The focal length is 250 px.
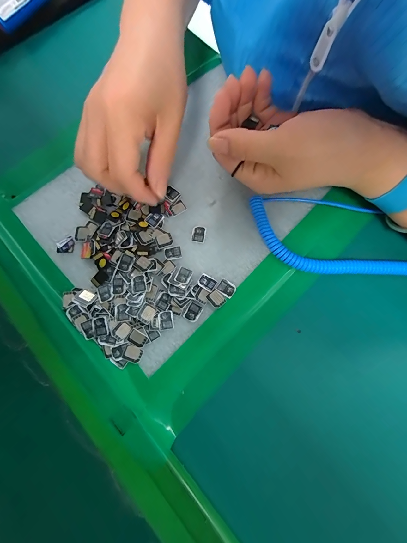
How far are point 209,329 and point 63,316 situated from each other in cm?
11.8

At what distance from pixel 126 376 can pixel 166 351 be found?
0.117 ft

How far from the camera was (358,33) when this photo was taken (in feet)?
0.43

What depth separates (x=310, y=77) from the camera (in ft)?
0.62

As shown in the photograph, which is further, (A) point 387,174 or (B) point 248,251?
(B) point 248,251

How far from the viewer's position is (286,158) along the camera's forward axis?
16.3 centimetres

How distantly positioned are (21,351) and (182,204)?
0.581 feet

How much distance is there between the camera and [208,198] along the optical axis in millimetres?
235

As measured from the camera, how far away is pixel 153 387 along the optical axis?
19.6cm

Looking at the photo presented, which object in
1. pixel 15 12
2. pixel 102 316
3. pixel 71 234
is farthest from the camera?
pixel 15 12

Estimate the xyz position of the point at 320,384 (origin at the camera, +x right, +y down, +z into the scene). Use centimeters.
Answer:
(24.5, 23.7, 52.8)

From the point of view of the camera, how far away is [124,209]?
9.04 inches

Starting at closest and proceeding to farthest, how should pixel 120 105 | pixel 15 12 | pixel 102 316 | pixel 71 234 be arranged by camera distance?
pixel 120 105
pixel 102 316
pixel 71 234
pixel 15 12

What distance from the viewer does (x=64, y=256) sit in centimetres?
22.4

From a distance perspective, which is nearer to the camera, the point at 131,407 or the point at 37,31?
the point at 131,407

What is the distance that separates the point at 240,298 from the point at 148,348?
0.281 ft

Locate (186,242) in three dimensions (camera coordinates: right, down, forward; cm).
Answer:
(-1.5, -2.6, 22.2)

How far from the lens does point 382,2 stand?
0.368 ft

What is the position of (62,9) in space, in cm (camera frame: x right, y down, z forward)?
(-16.6, -30.9, 29.6)

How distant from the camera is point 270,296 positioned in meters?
0.21

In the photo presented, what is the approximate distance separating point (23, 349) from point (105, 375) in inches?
2.65

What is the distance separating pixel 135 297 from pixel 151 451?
11.2 centimetres

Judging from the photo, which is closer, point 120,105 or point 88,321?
point 120,105
